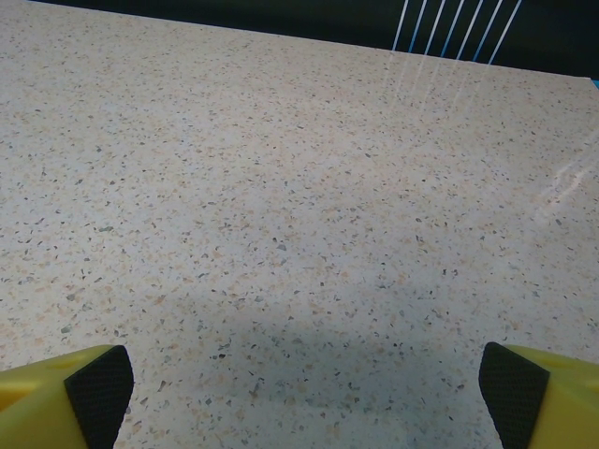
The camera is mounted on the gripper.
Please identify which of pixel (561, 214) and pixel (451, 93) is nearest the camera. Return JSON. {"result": "pixel (561, 214)"}
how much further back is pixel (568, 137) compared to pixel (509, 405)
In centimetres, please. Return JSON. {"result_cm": 23.5}
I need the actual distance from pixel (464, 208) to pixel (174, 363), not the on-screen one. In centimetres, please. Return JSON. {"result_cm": 20.1}
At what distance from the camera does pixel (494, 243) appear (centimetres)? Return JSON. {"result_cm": 22.9}
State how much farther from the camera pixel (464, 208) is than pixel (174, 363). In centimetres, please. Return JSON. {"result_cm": 8.2}
